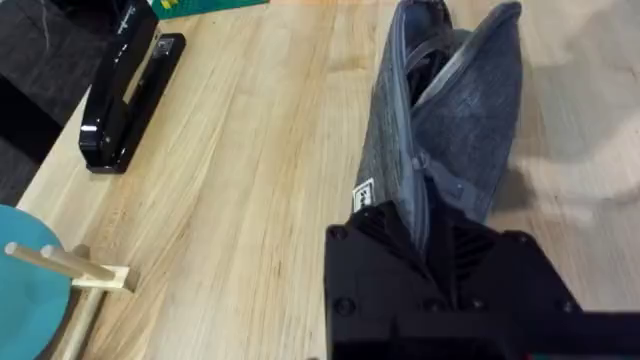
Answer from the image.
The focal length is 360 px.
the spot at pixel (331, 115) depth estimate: 13 inches
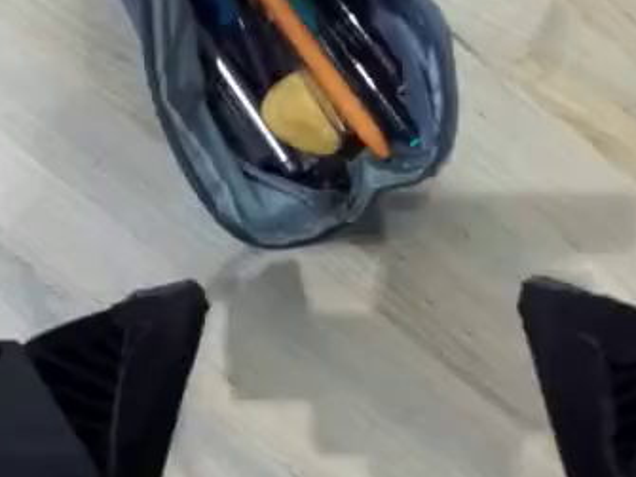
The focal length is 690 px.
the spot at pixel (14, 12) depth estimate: 14 inches
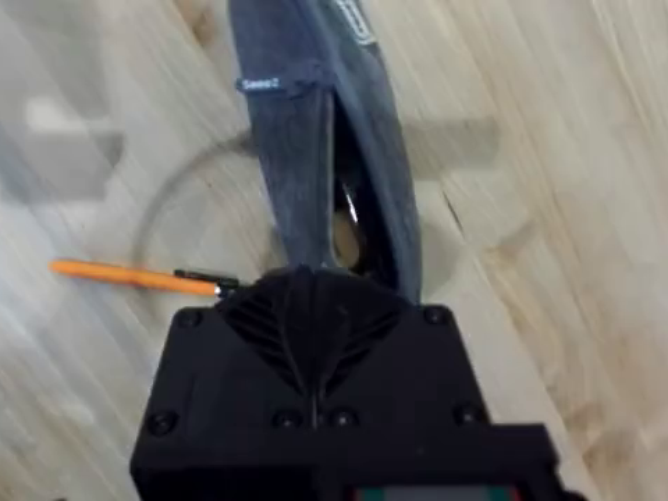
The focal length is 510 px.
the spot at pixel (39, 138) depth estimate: 13 inches
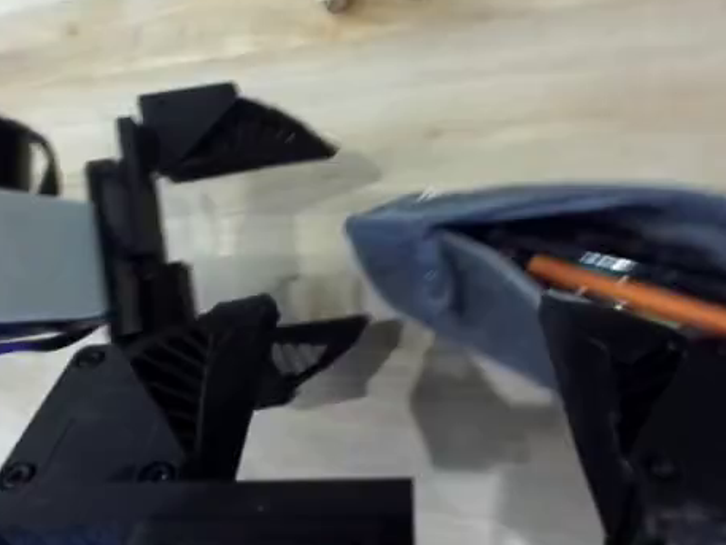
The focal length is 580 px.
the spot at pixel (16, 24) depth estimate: 25 inches
